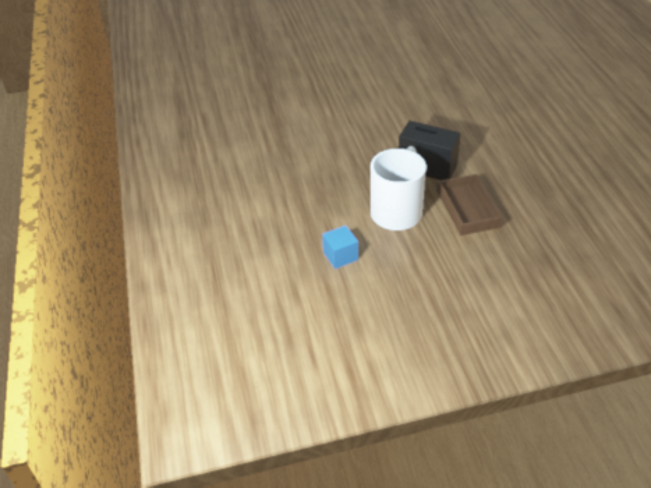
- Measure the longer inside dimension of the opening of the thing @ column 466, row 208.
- about 9 cm
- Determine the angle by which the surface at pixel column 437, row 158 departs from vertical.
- about 0°
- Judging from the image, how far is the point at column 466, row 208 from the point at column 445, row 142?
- about 10 cm
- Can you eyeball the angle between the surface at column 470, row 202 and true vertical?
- about 90°
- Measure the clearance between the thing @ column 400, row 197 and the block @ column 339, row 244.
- about 6 cm
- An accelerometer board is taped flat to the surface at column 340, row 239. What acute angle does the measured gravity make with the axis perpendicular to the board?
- about 1°
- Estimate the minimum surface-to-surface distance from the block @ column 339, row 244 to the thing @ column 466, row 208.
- about 14 cm
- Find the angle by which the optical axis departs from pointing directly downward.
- about 45°
